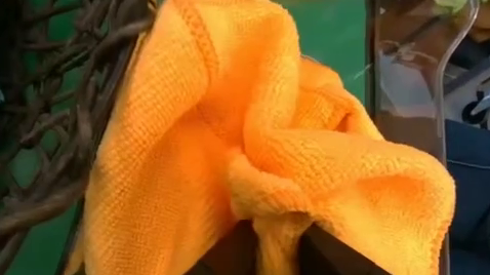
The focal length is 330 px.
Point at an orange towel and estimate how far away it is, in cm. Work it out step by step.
Pixel: (211, 144)
Endpoints: (111, 118), (439, 246)
Apparent span = sqrt((439 - 111)^2 + (246 - 118)^2) = 352 px
True span: about 11.3 cm
Distance = focal length * true span / apparent span = 330 * 11.3 / 352 = 10.6 cm
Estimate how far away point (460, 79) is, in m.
0.96
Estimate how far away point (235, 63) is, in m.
0.11
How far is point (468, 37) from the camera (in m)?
0.93
